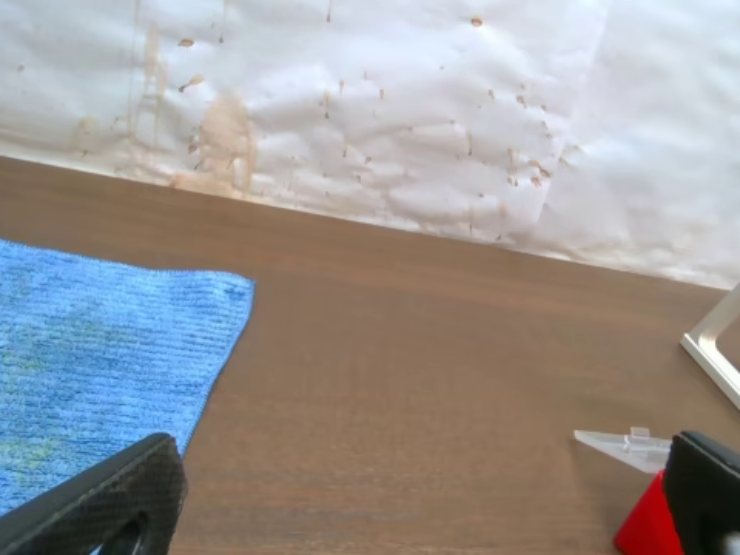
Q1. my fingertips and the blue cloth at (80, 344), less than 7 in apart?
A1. No.

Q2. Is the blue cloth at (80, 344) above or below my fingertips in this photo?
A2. Above.

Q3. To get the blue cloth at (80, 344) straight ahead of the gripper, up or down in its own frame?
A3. Down.

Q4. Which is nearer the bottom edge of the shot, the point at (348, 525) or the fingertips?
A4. The point at (348, 525).

